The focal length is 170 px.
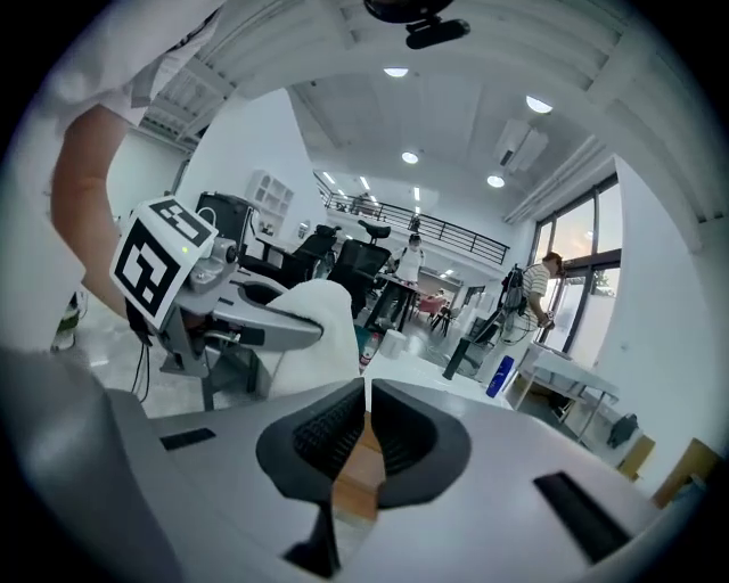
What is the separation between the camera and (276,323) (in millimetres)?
134

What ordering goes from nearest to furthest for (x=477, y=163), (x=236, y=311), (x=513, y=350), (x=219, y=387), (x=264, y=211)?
(x=236, y=311)
(x=219, y=387)
(x=513, y=350)
(x=264, y=211)
(x=477, y=163)

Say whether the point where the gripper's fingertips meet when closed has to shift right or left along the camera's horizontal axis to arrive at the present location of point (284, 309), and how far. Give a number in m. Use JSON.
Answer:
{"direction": "left", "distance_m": 0.068}

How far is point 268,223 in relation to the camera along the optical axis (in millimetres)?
3351

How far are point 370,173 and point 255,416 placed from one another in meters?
7.504

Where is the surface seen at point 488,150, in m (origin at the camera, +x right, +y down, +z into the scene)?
(3.371, -3.961, 3.349)

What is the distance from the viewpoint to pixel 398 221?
21.264ft

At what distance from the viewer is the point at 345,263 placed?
1.722 m

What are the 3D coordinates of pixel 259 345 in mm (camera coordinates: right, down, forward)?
(-94, 46, 130)

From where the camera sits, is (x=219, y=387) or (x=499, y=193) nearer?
(x=219, y=387)

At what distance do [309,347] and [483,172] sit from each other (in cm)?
671.2

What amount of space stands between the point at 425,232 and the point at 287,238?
4973 mm

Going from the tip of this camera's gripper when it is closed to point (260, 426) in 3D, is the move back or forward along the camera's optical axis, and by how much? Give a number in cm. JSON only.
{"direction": "back", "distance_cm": 5.8}

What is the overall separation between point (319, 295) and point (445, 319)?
475.0 cm

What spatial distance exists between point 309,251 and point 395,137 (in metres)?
5.123

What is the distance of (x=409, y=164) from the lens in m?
5.007

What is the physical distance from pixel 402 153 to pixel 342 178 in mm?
2678

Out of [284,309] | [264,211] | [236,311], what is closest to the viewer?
[236,311]

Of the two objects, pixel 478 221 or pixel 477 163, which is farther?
pixel 478 221

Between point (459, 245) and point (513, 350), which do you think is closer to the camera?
point (513, 350)

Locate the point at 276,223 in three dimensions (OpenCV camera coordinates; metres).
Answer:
(-2.135, -1.613, 3.571)

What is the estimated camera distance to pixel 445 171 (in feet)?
15.650

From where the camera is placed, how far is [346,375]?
16.1cm

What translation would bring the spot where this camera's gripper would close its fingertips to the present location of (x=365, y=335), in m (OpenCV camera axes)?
(-0.011, 0.289, 1.225)

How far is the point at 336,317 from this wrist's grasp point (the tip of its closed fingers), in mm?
79

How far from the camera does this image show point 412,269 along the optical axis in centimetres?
266.6

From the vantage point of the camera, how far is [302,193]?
4.035 meters
